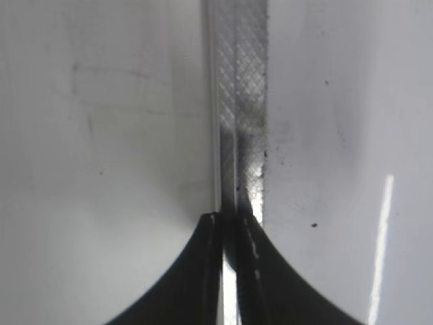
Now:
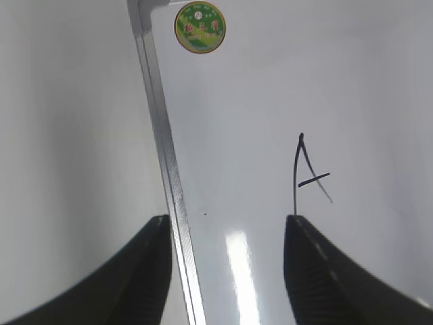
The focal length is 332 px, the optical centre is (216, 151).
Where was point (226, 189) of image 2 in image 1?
[387, 155]
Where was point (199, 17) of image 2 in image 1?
out of view
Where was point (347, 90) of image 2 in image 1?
out of view
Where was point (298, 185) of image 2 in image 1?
out of view
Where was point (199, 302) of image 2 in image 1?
out of view
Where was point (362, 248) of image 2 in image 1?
out of view
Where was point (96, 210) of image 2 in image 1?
[0, 160]
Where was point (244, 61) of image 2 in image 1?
out of view
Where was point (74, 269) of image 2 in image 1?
out of view
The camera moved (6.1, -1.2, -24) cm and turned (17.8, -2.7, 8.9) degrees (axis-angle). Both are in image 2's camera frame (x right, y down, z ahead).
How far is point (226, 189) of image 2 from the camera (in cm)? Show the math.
Match in image 1: (387, 155)
Lens distortion: small
Without the rotation = (387, 155) rotated by (-17.8, 2.7, -8.9) degrees = (422, 233)
Disparity in x = 422 − 226 = 196 px
Pixels from centre = 422 − 216 = 206 px
Depth = (focal length × move right − pixels from centre × move ahead) ÷ disparity = (332 × 6.1 − 206 × (-24)) ÷ 196 = (2025.2 − (-4944)) ÷ 196 = 6969.2 ÷ 196 = 35.6 cm
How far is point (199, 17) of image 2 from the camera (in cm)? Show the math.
Match in image 1: out of view, so can't triangulate
Estimated depth ≈ 35.7 cm
